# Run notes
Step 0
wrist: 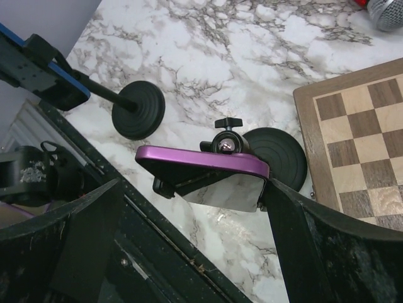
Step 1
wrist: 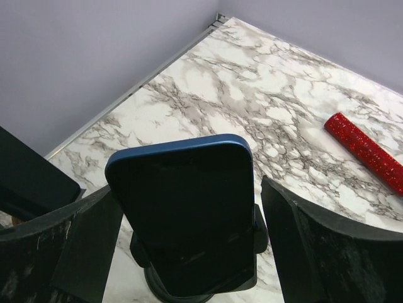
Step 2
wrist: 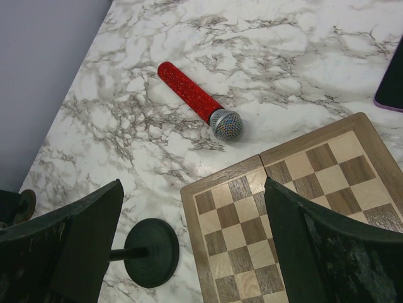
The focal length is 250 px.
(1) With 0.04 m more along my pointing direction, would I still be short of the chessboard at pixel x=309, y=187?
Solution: Yes
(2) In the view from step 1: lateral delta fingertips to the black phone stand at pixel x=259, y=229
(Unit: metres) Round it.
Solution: right 0.04
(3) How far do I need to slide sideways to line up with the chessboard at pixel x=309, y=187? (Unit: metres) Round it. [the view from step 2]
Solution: right 0.14
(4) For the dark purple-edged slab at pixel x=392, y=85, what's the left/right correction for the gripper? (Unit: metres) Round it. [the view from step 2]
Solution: right 0.26
